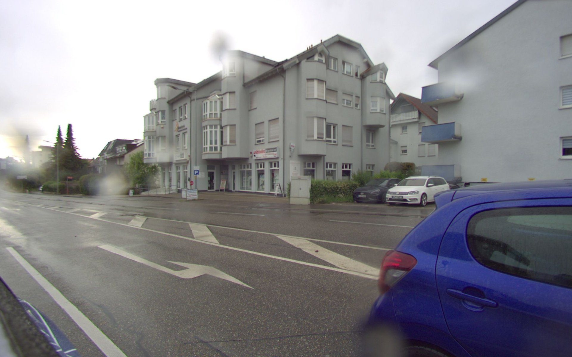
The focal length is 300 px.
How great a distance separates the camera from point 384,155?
29.6 m

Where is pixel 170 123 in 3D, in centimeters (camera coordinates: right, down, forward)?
(-1225, -584, 3275)

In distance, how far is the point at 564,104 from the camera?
15666mm

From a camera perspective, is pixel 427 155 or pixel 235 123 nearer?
pixel 235 123

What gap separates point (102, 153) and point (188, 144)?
198 ft

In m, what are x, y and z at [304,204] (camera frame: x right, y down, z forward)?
(1.23, 1.46, 16.26)

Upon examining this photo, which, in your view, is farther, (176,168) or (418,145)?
(418,145)

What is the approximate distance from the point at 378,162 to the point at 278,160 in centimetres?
1152

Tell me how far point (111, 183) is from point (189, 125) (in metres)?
22.7

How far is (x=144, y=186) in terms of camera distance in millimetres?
41194

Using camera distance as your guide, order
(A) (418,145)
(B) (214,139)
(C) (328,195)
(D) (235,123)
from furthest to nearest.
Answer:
1. (A) (418,145)
2. (B) (214,139)
3. (D) (235,123)
4. (C) (328,195)

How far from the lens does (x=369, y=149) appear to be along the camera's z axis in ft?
92.4

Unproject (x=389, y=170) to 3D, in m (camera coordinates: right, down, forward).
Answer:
(9.46, -0.59, 25.98)

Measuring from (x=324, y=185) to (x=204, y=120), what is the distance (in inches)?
618

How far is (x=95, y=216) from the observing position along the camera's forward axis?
13286 millimetres

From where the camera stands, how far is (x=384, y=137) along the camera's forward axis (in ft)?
97.1

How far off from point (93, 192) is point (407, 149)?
41.7 metres

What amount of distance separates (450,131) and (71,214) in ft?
72.3

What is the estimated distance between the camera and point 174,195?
30270 millimetres

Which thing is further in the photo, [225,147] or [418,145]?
[418,145]

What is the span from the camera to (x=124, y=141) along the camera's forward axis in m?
72.9

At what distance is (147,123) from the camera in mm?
34367

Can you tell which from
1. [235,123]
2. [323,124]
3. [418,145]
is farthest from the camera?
[418,145]
